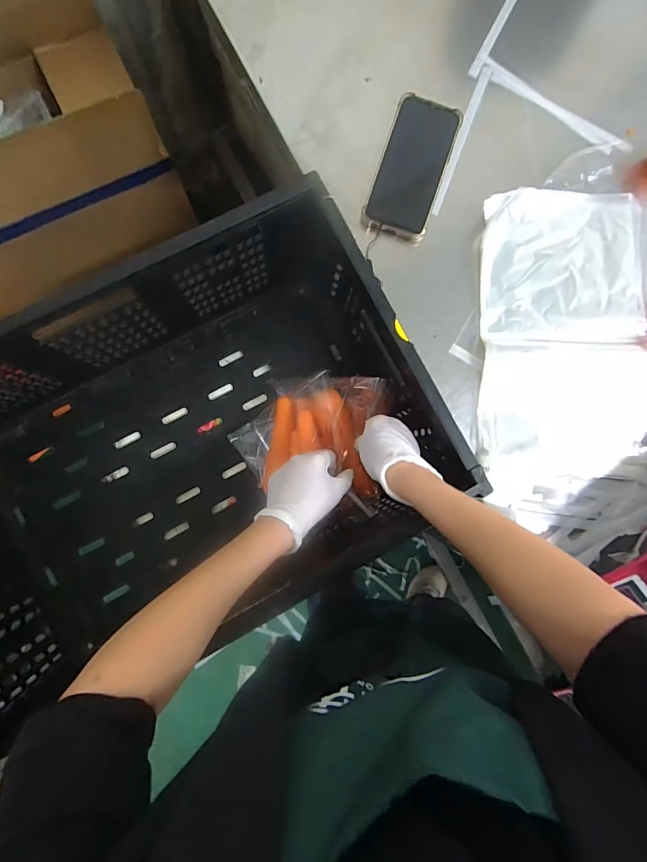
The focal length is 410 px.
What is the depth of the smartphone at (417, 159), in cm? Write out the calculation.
Edge pixels: (434, 102), (388, 234)
Actual size across the view ≈ 16.8 cm
Size in pixels = √((434 − 388)² + (234 − 102)²) = 140 px
Distance = focal length × actual size ÷ size in pixels = 410 × 16.8 ÷ 140 = 49.2 cm
